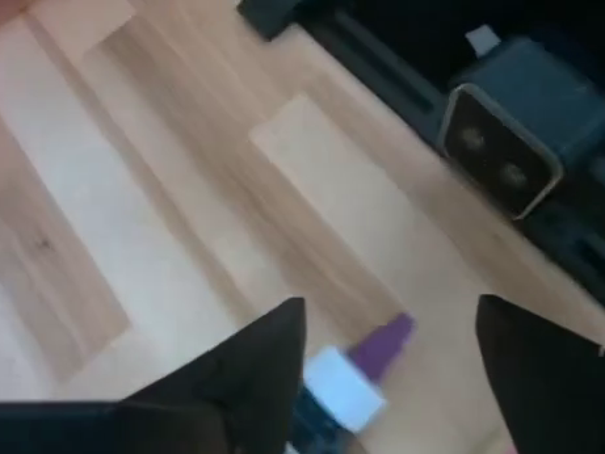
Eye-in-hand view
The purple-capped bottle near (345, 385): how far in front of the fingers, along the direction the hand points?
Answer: 1.0 centimetres
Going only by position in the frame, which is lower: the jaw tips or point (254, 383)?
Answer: Point (254, 383)
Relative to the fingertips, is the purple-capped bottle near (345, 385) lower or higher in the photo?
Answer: Lower
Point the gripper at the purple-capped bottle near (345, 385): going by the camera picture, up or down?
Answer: Down
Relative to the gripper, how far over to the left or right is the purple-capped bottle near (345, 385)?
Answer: Left: 1.4 centimetres
